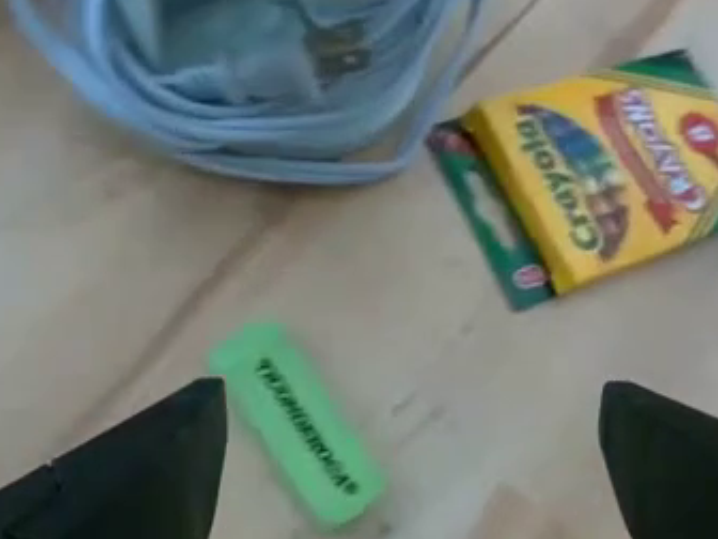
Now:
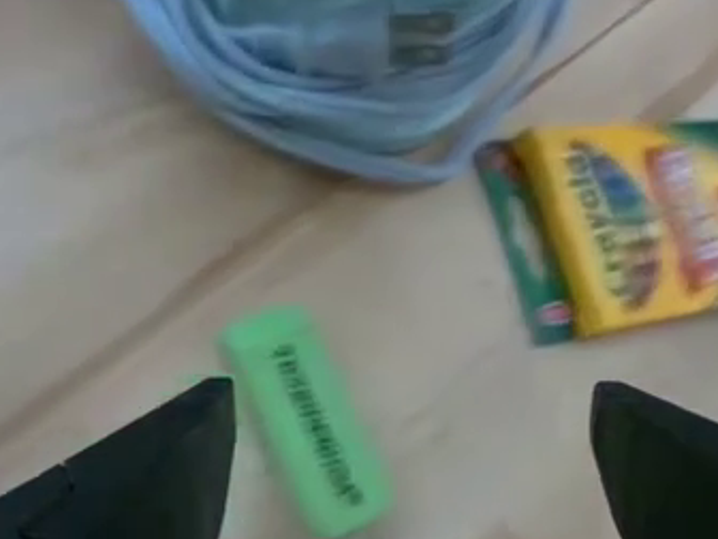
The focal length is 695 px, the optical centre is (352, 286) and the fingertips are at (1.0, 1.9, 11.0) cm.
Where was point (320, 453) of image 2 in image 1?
[313, 451]
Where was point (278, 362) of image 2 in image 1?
[261, 374]
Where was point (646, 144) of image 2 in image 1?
[595, 93]
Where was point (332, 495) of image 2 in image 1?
[330, 487]
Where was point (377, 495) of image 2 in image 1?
[372, 481]
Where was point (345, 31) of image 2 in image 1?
[265, 57]
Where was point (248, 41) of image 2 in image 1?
[180, 85]
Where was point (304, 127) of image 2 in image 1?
[253, 151]
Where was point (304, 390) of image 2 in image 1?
[289, 396]
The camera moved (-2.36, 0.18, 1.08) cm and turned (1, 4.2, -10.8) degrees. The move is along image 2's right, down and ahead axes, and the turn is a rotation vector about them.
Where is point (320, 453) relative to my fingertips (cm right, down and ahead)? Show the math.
Match in image 1: (313, 451)
Lens distortion: small
Corrected for the turn = (313, 451) rotated by (-1, -4.2, 10.8) degrees = (230, 450)
Shift in x = 230 - 320 = -90 px
Pixels from centre = 230 - 352 = -122 px
Depth = (focal length * move right - pixels from centre * move ahead) / shift = (695 * (-2.36) - (-122) * 1.08) / (-90) = (-1640.2 - (-131.76)) / (-90) = -1508.44 / (-90) = 16.8 cm
Right of the camera = (x - centre x) * depth / focal length = (320 - 352) * 16.8 / 695 = -0.8 cm
Down from the camera = (y - centre y) * depth / focal length = (453 - 286) * 16.8 / 695 = 4.0 cm
Offset = (right, down, depth) - fingertips = (-0.8, 4.0, 16.8) - (1.0, 1.9, 11.0) = (-1.8, 2.1, 5.8) cm
Would the fingertips close on that exact spot? no
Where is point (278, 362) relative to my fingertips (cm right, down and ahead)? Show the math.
Match in image 1: (261, 374)
Lens distortion: small
Corrected for the turn = (261, 374) rotated by (-1, -4.2, 10.8) degrees = (192, 364)
Shift in x = 192 - 278 = -86 px
Pixels from centre = 192 - 352 = -160 px
Depth = (focal length * move right - pixels from centre * move ahead) / shift = (695 * (-2.36) - (-160) * 1.08) / (-86) = (-1640.2 - (-172.8)) / (-86) = -1467.4 / (-86) = 17.1 cm
Right of the camera = (x - centre x) * depth / focal length = (278 - 352) * 17.1 / 695 = -1.8 cm
Down from the camera = (y - centre y) * depth / focal length = (362 - 286) * 17.1 / 695 = 1.9 cm
Offset = (right, down, depth) - fingertips = (-1.8, 1.9, 17.1) - (1.0, 1.9, 11.0) = (-2.8, 0.0, 6.1) cm
Would the fingertips close on that exact spot? no
